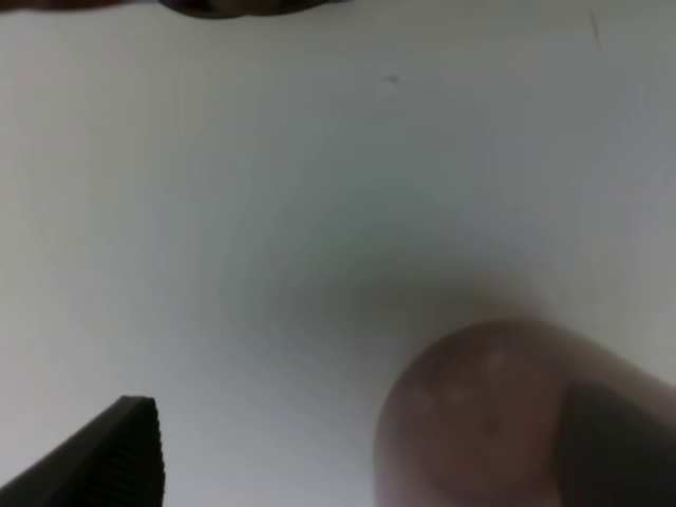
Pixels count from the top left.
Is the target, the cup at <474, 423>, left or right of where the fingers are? right
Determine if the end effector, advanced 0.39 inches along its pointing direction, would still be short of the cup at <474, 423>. Yes.
